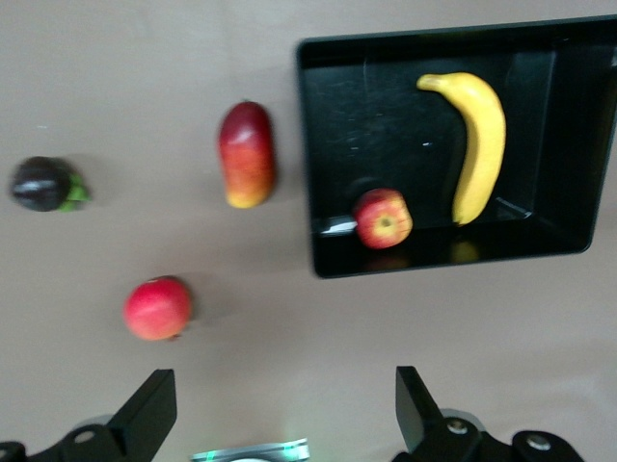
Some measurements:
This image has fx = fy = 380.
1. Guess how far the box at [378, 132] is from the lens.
about 458mm
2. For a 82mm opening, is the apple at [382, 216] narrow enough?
yes
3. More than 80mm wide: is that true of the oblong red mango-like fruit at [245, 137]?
no
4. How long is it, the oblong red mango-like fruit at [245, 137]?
about 114mm
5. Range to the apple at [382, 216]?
about 431mm
